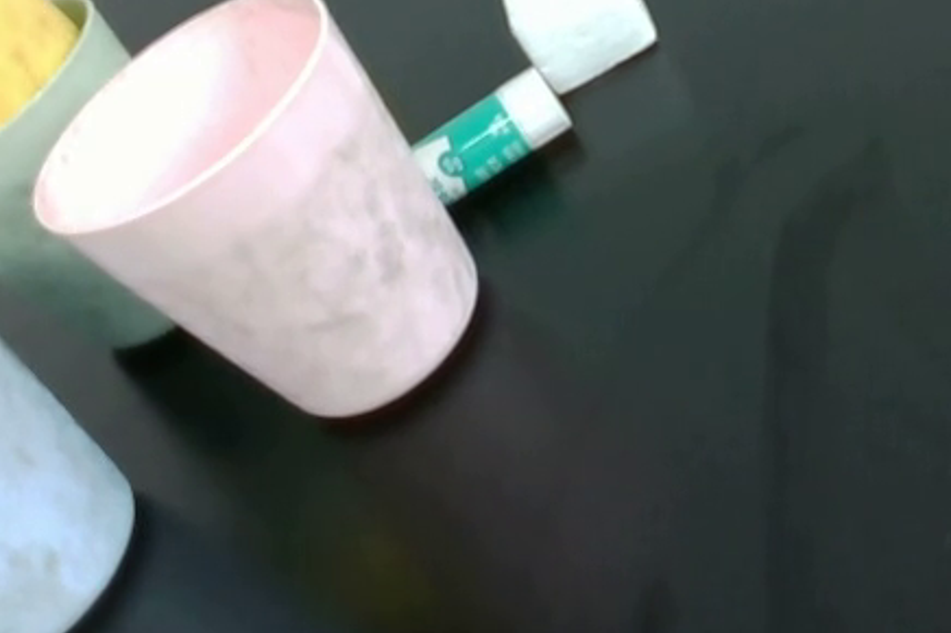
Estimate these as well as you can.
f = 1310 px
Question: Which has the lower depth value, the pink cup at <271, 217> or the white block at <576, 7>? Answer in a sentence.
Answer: From the camera's viewpoint, the closer of the pink cup at <271, 217> and the white block at <576, 7> is the pink cup.

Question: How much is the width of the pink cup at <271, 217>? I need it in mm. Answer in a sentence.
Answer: To fit around the pink cup at <271, 217>, the fingers should spread 62 mm.

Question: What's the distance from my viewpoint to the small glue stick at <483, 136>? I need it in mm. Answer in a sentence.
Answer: The small glue stick at <483, 136> is at a depth of 325 mm.

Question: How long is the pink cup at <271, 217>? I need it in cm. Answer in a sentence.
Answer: The estimate for the length of the pink cup at <271, 217> is 9.6 cm.

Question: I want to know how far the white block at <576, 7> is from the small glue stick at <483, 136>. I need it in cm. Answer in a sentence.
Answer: As the crow flies, the white block at <576, 7> to the small glue stick at <483, 136> is 4.3 cm.

